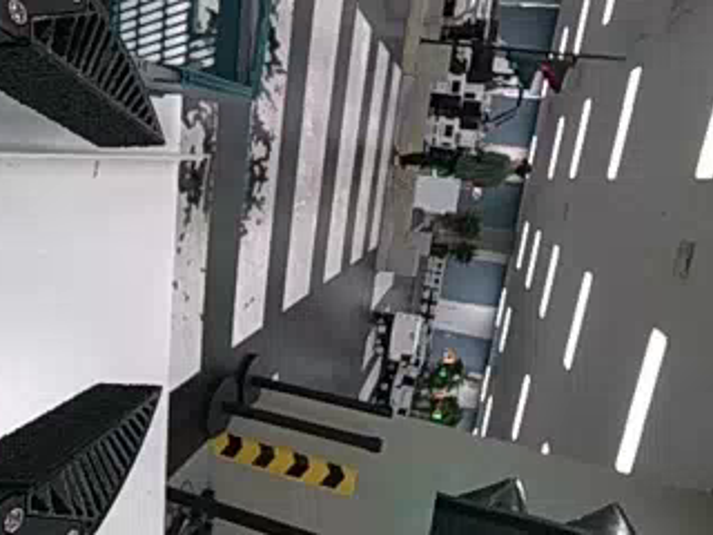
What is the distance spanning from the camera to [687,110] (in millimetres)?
4080

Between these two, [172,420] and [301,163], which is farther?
[301,163]

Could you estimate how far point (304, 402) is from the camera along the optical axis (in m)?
3.130

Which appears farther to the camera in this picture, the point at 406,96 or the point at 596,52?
the point at 596,52

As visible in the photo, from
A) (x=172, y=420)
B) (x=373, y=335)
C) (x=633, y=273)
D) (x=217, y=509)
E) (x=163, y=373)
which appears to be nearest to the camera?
(x=163, y=373)

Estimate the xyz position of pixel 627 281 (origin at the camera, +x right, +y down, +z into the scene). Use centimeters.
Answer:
(259.6, 13.9, 475.8)

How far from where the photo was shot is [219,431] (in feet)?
8.372

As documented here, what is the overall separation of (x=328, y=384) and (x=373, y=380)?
11.930 ft

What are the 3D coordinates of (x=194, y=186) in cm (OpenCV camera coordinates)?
(-67.4, -33.9, 197.8)

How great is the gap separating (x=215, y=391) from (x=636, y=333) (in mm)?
3626

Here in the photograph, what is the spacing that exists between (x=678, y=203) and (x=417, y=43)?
3.546 m

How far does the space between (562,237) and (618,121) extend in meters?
2.329

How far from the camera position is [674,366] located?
11.447 ft

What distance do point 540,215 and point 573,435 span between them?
6.080 meters

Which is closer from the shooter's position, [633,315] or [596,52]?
[633,315]

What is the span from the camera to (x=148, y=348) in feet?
1.945

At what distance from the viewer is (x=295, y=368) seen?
3855 millimetres

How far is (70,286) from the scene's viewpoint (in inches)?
17.78

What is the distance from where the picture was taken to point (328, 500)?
244.2cm

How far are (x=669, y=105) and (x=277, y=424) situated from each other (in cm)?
444.8

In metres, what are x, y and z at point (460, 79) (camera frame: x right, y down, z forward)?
(1.809, -3.318, 8.557)

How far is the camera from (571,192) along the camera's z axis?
792.1 cm

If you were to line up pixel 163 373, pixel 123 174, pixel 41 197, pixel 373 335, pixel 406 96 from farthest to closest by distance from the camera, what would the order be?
pixel 373 335, pixel 406 96, pixel 163 373, pixel 123 174, pixel 41 197
